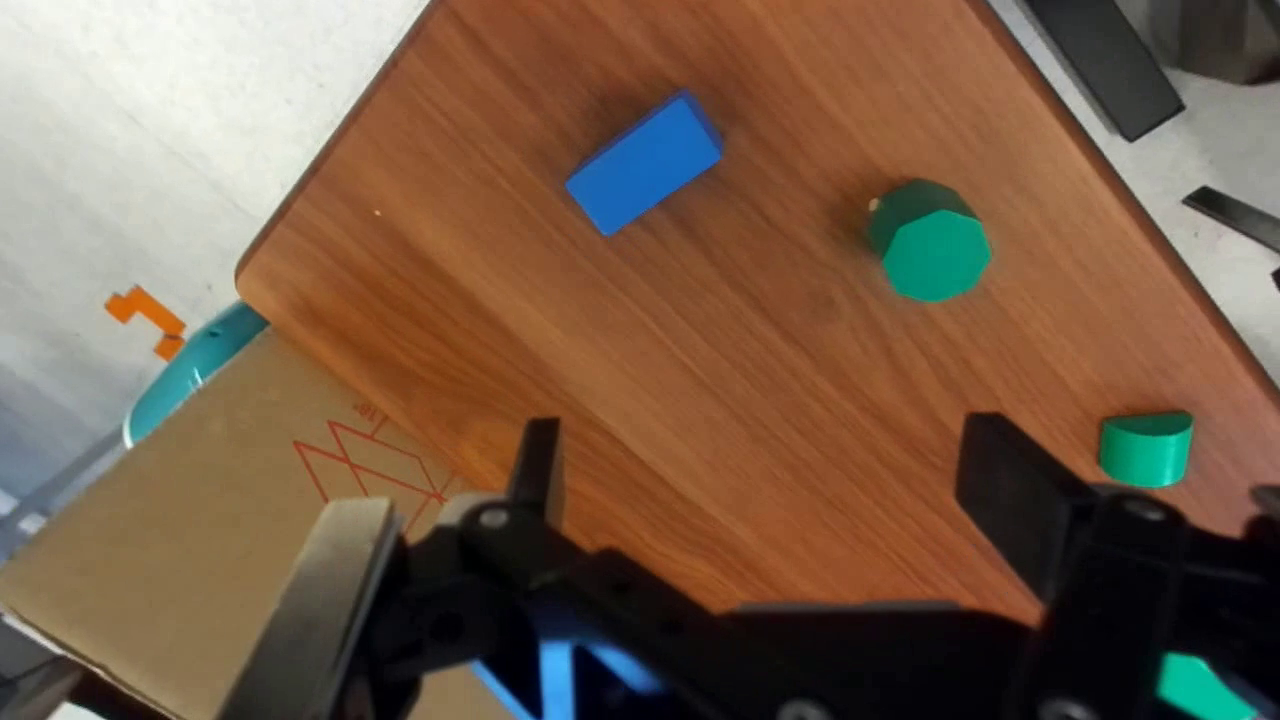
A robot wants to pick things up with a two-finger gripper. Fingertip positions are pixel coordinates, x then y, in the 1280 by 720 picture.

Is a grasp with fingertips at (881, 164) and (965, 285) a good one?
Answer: Yes

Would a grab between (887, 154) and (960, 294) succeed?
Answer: Yes

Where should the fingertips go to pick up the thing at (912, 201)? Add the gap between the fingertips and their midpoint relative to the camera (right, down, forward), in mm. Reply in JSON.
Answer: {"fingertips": [[855, 268], [989, 187]], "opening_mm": 62, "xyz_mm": [118, -57, 313]}

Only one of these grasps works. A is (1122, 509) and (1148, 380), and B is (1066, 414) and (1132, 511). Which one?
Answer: A

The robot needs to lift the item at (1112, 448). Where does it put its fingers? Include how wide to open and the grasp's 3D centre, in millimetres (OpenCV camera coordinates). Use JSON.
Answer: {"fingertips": [[1102, 393], [1177, 489]], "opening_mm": 74, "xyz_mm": [243, 39, 358]}

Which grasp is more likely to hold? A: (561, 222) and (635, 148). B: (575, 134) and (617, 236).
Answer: B

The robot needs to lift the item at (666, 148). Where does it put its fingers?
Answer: [[611, 104], [682, 203]]

